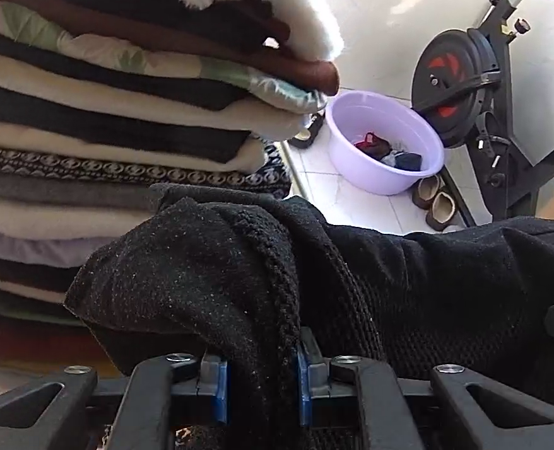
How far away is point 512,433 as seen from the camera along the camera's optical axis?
66 millimetres

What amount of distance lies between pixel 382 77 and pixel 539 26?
2.489 feet

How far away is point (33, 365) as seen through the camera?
52.8 cm

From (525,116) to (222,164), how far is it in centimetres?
160.5

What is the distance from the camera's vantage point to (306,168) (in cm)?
161.0

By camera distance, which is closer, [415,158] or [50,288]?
[50,288]

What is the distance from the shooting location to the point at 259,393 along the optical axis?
0.402 feet

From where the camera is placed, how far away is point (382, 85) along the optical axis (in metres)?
2.062

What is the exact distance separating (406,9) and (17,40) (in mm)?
1726

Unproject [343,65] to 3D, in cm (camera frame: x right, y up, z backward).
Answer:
(29.4, 69.9, -196.2)

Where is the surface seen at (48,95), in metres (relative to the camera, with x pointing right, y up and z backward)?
(-0.241, 0.138, -0.444)

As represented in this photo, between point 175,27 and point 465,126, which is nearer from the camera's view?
point 175,27

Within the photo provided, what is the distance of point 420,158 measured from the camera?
1692mm

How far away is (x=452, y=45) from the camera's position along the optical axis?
1.631 m

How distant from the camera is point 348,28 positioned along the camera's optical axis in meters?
1.819

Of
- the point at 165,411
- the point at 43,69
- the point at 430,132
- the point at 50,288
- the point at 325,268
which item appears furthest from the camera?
the point at 430,132

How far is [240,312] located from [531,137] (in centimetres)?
184.0
